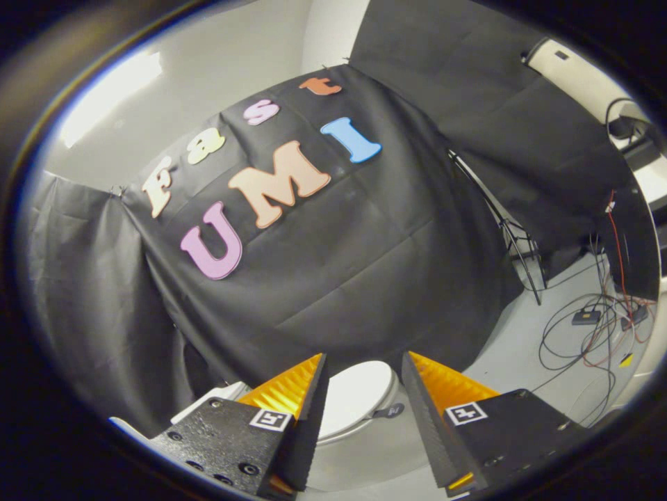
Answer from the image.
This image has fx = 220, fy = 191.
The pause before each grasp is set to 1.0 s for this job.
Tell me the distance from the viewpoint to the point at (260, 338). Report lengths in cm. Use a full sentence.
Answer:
Relative to the camera, the point at (260, 338) sits at a depth of 77.2 centimetres.
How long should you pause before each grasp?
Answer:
You should pause for 1.0 s before each grasp.
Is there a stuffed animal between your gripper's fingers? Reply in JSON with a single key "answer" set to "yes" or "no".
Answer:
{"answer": "no"}
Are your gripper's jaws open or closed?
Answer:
The jaws are open, with a gap between them.
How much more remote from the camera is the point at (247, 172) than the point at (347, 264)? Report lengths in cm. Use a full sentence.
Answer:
In this image, the point at (247, 172) is behind the point at (347, 264) by roughly 12.8 centimetres.
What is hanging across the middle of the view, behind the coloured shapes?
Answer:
It is a large black cloth.
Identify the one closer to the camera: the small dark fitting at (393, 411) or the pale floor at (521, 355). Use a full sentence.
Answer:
When the small dark fitting at (393, 411) and the pale floor at (521, 355) are compared by distance to the camera, the closer is the small dark fitting.
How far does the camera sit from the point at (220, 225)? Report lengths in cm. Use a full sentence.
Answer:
Seen from the camera, the point at (220, 225) lies at a depth of 87.6 centimetres.
